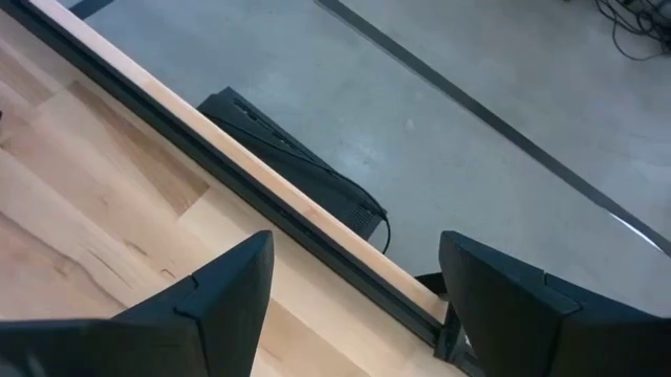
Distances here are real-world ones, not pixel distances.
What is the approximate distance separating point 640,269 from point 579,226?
31.7cm

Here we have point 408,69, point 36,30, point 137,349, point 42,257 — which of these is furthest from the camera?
point 408,69

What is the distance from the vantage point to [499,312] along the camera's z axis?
77 mm

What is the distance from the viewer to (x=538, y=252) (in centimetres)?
136.8

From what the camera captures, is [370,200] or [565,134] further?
[565,134]

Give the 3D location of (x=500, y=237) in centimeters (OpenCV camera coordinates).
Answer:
(66.2, 20.3, 135.2)

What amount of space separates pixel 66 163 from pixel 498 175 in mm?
1484

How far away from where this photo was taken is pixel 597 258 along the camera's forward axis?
1423 mm

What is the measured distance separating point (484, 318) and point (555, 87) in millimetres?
2048

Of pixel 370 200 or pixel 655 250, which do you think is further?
pixel 655 250

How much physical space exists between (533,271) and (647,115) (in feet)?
7.87

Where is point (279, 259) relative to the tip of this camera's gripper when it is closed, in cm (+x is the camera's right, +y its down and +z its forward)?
(-6.2, 4.9, 20.8)

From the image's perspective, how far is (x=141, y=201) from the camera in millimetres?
308

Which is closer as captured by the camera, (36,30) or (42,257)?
(42,257)

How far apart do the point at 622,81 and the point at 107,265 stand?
8.056 ft

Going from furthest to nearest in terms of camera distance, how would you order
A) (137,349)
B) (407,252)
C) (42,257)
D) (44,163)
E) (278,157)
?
1. (407,252)
2. (278,157)
3. (44,163)
4. (42,257)
5. (137,349)

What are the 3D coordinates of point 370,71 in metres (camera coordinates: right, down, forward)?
(0.158, -0.500, 1.487)

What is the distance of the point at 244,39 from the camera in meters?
1.40

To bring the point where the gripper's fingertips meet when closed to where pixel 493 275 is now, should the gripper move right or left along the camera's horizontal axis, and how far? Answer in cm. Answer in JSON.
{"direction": "right", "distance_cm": 2.6}

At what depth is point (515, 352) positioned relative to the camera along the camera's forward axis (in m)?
0.07

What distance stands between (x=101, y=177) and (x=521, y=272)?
346 mm

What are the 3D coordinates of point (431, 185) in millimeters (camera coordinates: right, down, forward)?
(386, -1, 1358)

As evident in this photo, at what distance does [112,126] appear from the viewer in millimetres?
326

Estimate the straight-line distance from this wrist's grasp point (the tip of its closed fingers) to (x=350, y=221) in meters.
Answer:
0.59

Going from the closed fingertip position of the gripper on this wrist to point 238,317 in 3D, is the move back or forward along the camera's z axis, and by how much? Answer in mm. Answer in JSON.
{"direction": "back", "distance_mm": 36}

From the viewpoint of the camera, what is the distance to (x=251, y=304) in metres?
0.08

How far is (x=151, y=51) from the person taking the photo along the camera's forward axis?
128.7cm
